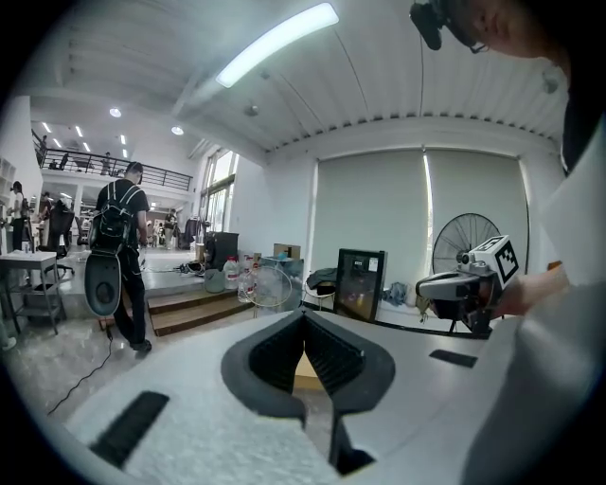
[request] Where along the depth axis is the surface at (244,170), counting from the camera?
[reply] 3.40 m
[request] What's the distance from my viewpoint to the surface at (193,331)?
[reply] 1.25 m
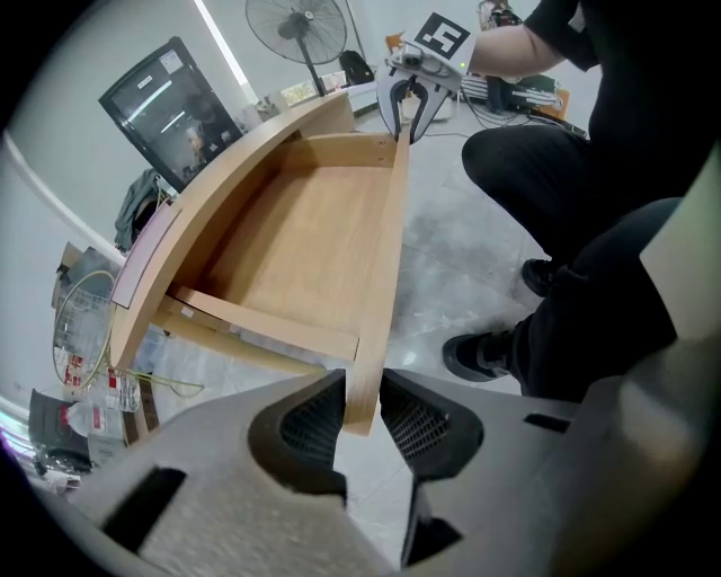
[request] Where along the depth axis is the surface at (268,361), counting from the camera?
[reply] 0.30 m
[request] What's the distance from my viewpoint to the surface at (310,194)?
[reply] 0.23 m
